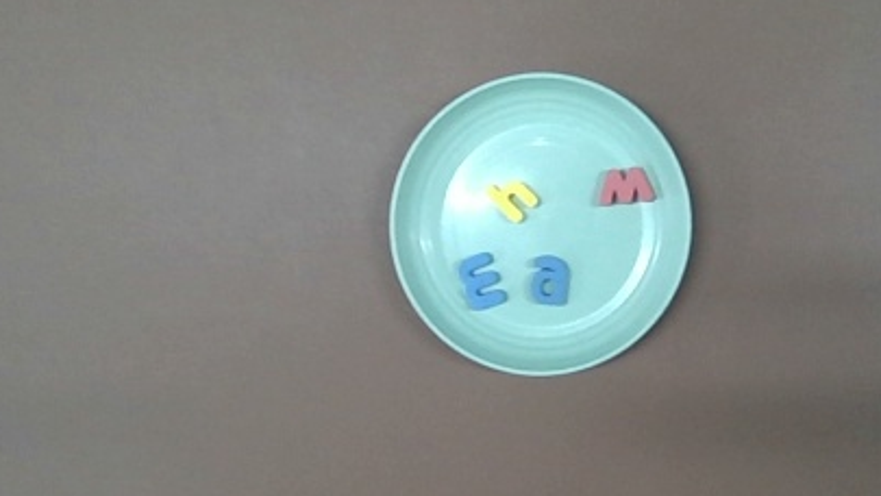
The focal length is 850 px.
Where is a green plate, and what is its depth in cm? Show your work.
Pixel: (562, 340)
Opposite edges: (540, 72), (540, 375)
Apparent span = 375 - 72 = 303 px
Physical span: about 20.1 cm
Distance from the camera = focal length * physical span / apparent span = 850 * 20.1 / 303 = 56.4 cm
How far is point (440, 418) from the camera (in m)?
0.60
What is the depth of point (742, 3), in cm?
55.6
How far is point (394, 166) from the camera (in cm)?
58.7
